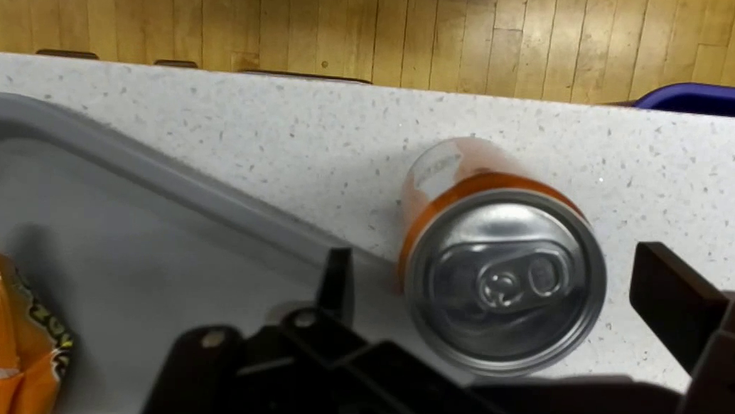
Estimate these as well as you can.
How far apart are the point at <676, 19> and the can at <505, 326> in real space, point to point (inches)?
48.3 inches
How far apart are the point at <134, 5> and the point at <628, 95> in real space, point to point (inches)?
42.5 inches
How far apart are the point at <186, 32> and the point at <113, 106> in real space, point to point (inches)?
38.3 inches
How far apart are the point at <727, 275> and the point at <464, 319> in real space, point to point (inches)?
6.8 inches
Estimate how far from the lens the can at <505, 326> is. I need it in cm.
14.3 centimeters
